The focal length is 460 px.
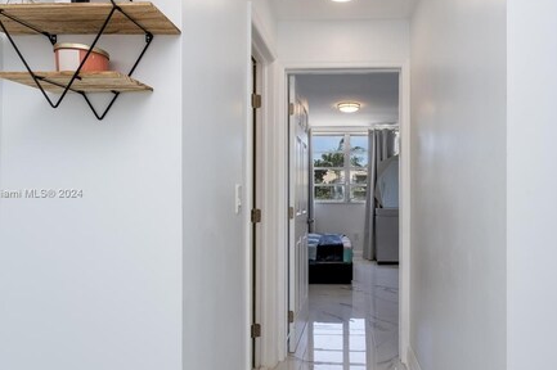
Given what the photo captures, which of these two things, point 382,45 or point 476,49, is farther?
point 382,45

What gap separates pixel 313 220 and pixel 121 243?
6.68 metres

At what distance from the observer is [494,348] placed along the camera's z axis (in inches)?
51.1

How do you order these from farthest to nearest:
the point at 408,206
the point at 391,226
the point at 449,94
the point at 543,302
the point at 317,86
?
the point at 391,226
the point at 317,86
the point at 408,206
the point at 449,94
the point at 543,302

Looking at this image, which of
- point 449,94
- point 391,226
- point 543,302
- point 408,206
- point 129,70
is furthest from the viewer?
point 391,226

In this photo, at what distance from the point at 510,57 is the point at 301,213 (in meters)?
2.66

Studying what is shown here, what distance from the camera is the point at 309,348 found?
3408 mm

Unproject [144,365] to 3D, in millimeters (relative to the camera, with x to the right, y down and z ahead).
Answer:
(-404, 554, 1441)

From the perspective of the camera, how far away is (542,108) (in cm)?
121

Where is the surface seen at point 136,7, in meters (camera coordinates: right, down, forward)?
(-0.36, -0.46, 1.23)

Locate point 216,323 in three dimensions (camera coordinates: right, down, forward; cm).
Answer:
(-23, 53, 176)

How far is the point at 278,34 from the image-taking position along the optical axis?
10.5 feet

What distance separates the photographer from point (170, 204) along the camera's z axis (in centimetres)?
141

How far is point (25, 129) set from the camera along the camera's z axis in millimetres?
1517

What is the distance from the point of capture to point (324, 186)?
8.47 meters

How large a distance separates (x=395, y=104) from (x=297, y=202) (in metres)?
3.50

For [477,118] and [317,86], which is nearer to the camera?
[477,118]

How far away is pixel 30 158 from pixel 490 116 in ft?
4.70

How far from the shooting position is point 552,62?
121cm

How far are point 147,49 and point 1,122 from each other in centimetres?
52

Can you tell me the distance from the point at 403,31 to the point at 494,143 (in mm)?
2012

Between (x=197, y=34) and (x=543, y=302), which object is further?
(x=197, y=34)

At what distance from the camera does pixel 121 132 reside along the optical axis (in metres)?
1.45
